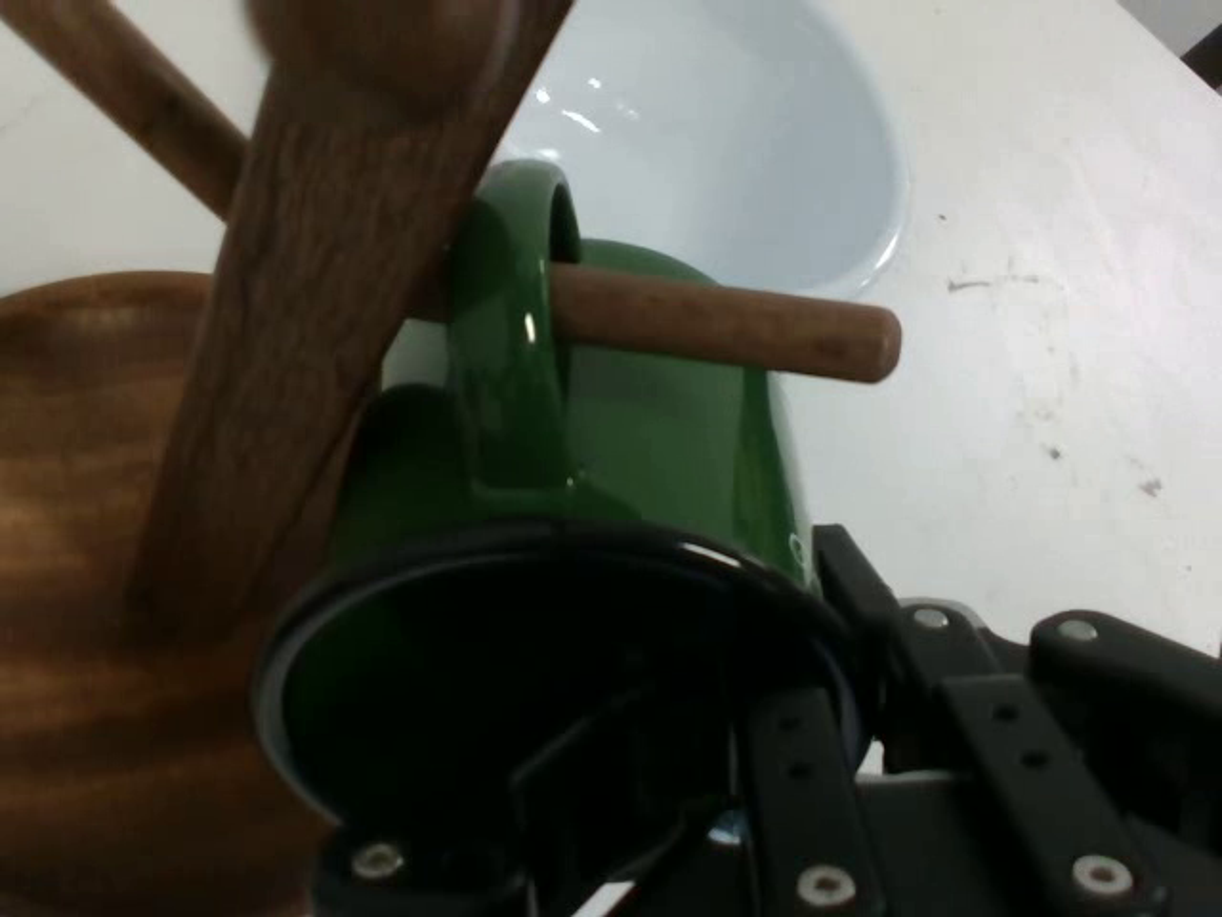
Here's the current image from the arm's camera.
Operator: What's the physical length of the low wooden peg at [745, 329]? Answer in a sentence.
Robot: The real-world length of the low wooden peg at [745, 329] comes to approximately 1.9 in.
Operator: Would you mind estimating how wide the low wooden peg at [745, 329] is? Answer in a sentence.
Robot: To fit around the low wooden peg at [745, 329], the fingers should spread 0.4 in.
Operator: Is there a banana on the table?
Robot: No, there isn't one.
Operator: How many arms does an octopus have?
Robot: Eight arms
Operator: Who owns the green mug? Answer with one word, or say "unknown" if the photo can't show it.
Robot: Unknown
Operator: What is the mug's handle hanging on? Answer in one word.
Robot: Peg
